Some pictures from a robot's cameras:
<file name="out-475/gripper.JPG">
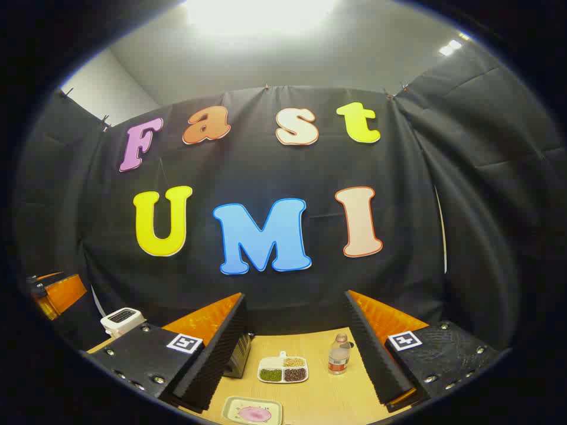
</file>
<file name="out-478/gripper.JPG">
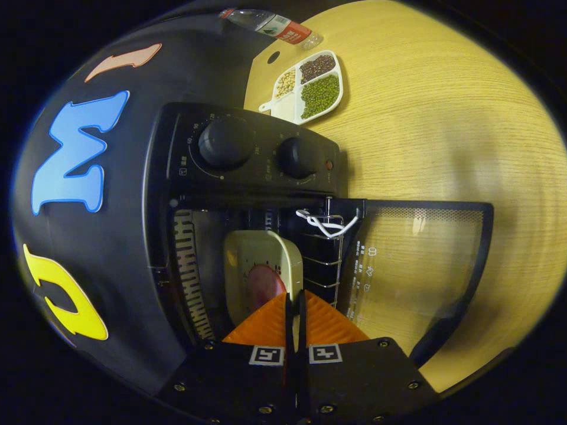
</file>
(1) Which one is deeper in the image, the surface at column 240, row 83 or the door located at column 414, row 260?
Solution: The surface at column 240, row 83 is further away.
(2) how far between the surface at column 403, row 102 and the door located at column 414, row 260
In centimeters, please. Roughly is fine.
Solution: approx 19 centimetres
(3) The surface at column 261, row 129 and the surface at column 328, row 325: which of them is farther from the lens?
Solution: The surface at column 261, row 129, it's more distant.
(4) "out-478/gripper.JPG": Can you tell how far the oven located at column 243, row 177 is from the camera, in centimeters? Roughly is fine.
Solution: The depth is 13 centimetres.
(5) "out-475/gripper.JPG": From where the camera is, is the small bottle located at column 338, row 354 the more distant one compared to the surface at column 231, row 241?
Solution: No
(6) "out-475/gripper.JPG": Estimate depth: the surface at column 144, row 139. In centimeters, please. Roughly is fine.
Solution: Around 71 centimetres.
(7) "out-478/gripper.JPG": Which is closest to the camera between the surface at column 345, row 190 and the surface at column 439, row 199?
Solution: Pretty sure it's the surface at column 439, row 199.
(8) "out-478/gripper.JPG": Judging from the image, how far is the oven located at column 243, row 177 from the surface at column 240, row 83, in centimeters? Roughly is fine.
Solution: It comes to 50 centimetres.
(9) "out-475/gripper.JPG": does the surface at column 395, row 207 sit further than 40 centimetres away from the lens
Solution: Yes
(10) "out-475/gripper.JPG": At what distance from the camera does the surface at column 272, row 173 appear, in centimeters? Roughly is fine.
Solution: The depth is 70 centimetres.
